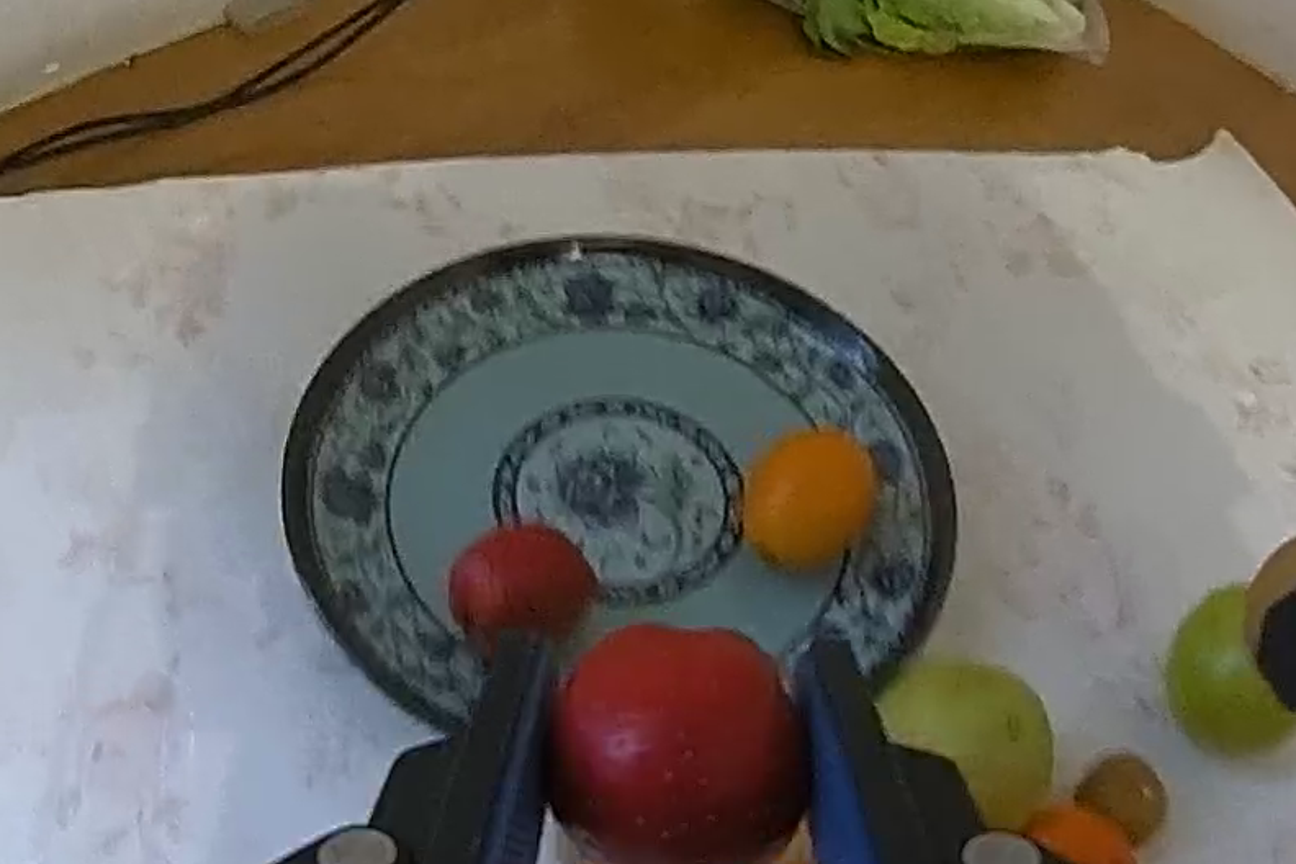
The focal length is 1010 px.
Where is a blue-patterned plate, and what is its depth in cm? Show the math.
Location: (603, 387)
Endpoints: (283, 508), (935, 433)
Size in pixels = sqrt((935 - 283)^2 + (508 - 433)^2) = 656 px
True size: about 17.6 cm
Distance = focal length * true size / size in pixels = 1010 * 17.6 / 656 = 27.1 cm
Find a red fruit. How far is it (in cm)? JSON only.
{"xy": [675, 756], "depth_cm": 9.9}
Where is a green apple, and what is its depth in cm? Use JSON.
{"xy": [984, 719], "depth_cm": 19.5}
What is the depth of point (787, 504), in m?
0.24
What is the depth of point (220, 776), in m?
0.21
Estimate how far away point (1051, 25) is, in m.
0.46
